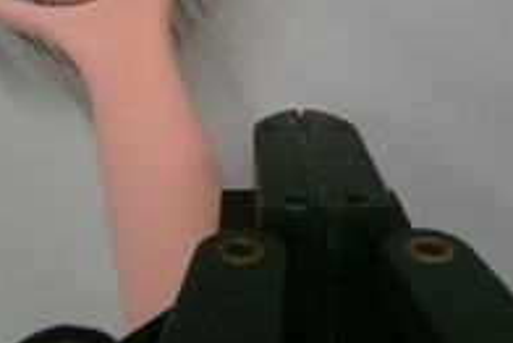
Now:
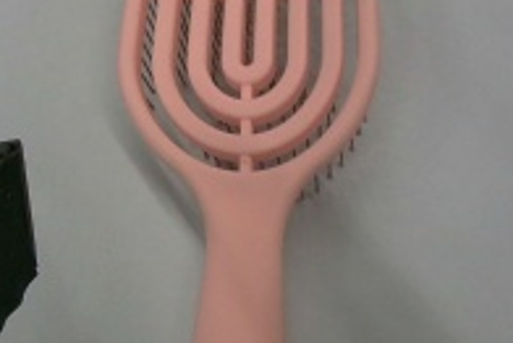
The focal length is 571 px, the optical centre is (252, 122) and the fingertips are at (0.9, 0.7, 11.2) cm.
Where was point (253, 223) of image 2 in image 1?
[130, 39]
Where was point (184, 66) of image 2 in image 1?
out of view
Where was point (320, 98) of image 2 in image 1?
out of view
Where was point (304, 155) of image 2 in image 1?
out of view
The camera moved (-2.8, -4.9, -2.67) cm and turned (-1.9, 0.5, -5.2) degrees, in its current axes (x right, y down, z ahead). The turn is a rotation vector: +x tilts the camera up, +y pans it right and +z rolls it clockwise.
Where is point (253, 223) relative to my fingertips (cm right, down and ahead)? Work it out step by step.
In image 1: (130, 39)
Lens distortion: small
With the camera's turn undone = (130, 39) rotated by (1.9, -0.5, 5.2) degrees = (133, 8)
Shift in y = 8 − 223 = -215 px
Pixels from centre = 8 − 122 = -114 px
Depth = (focal length × move down − pixels from centre × move ahead) ÷ shift = (571 × (-4.9) − (-114) × (-2.67)) ÷ (-215) = (-2797.9 − 304.38) ÷ (-215) = -3102.28 ÷ (-215) = 14.4 cm
Right of the camera = (x − centre x) × depth ÷ focal length = (253 − 252) × 14.4 ÷ 571 = 0.0 cm
Down from the camera = (y − centre y) × depth ÷ focal length = (223 − 122) × 14.4 ÷ 571 = 2.5 cm
From the fingertips = (right, down, depth) − fingertips = (0.0, 2.5, 14.4) − (0.9, 0.7, 11.2) = (-0.9, 1.8, 3.2) cm
If I closed now, would that point be between the fingertips? no
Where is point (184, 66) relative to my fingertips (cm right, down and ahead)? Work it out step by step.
In image 1: out of view, so can't triangulate
Depth ≈ 16.5 cm
Right of the camera = (x − centre x) × depth ÷ focal length = (184 − 252) × 16.5 ÷ 571 = -2.0 cm
Down from the camera = (y − centre y) × depth ÷ focal length = (66 − 122) × 16.5 ÷ 571 = -1.6 cm
From the fingertips = (right, down, depth) − fingertips = (-2.0, -1.6, 16.5) − (0.9, 0.7, 11.2) = (-2.9, -2.3, 5.3) cm
If I closed now, would that point be between the fingertips? no
